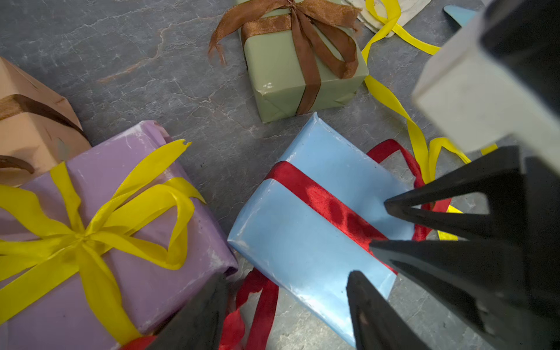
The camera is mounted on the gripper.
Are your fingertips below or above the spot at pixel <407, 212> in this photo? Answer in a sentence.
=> In the photo, the fingertips are below the spot at pixel <407, 212>.
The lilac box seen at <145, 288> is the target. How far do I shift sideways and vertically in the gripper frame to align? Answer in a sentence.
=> Go 3.6 inches left and 1.4 inches down.
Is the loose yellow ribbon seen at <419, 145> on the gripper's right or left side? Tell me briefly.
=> right
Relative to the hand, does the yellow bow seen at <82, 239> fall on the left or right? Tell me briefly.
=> Left!
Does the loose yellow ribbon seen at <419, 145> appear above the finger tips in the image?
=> Yes.
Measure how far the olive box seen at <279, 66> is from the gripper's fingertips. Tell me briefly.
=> 7.8 inches, roughly.
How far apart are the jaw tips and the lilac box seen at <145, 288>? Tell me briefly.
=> roughly 4.0 inches
